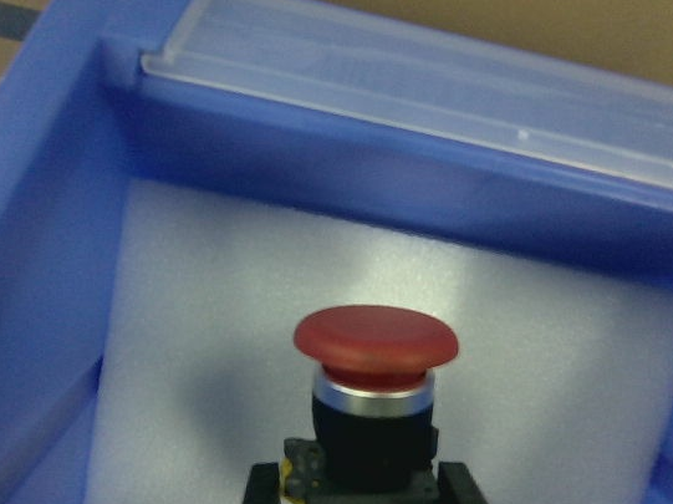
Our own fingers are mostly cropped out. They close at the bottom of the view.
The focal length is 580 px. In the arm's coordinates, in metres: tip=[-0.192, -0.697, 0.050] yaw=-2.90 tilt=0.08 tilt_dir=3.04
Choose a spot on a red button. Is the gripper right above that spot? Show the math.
Red button: pixel (372, 347)
Spot straight below the gripper: (358, 497)
Offset right in the image ≈ 0.001 m
Offset up in the image ≈ 0.048 m
Image right, in the arm's axes = (cos(yaw), sin(yaw)) = (cos(-2.90), sin(-2.90)) = (-0.971, -0.239)
Image up, in the arm's axes = (-sin(yaw), cos(yaw)) = (0.239, -0.971)
Move = offset right * image right + offset up * image up = 0.001 * (-0.971, -0.239) + 0.048 * (0.239, -0.971) = (0.011, -0.047) m
Target = tip + move = (-0.192, -0.697) + (0.011, -0.047) = (-0.181, -0.744) m
Distance to move = sqrt(0.011^2 + (-0.047)^2) = 0.048 m
Lined up (within 0.02 m)? 0.048 >= 0.02, so no
